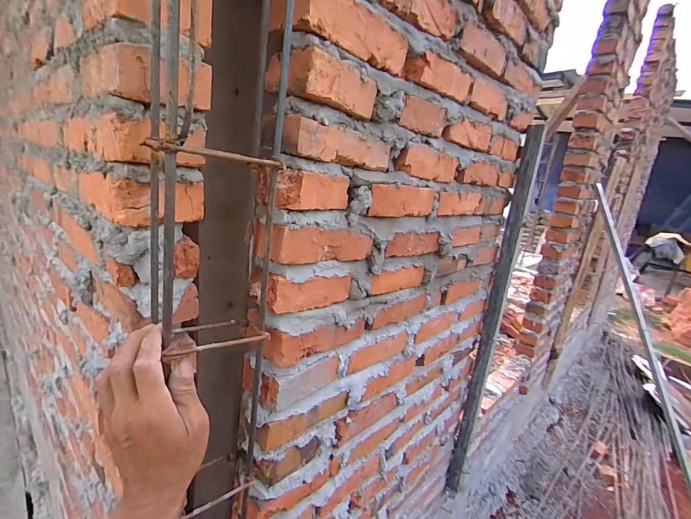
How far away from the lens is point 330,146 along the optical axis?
38.9 centimetres

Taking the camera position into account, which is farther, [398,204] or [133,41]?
[398,204]

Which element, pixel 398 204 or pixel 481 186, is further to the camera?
pixel 481 186

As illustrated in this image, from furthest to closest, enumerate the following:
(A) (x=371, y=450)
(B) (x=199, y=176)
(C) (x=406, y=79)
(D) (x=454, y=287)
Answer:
(D) (x=454, y=287)
(A) (x=371, y=450)
(C) (x=406, y=79)
(B) (x=199, y=176)

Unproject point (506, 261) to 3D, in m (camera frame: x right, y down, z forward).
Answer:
(0.398, 0.004, 0.875)

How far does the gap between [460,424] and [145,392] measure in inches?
36.19

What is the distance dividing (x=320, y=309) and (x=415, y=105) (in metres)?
0.304

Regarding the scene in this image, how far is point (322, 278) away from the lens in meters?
0.430

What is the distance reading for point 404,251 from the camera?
0.554 meters

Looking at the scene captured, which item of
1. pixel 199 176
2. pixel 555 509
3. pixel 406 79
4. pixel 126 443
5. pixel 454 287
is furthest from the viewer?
pixel 555 509

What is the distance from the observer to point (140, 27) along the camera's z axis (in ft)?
0.973

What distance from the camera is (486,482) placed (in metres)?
1.573

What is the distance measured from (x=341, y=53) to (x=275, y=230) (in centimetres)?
20.0

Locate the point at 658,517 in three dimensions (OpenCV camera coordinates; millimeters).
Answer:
(1516, 1248, 1742)

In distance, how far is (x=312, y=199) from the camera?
38.6cm

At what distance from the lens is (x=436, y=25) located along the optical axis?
0.465m

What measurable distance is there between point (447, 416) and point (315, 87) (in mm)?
867

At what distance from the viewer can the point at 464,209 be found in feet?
2.199

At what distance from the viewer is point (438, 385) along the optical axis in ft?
2.736

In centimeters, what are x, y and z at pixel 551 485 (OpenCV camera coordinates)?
(106.1, 116.3, 184.8)

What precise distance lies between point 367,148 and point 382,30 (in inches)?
5.11

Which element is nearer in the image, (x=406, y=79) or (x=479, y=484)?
(x=406, y=79)

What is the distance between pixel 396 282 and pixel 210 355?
302 mm
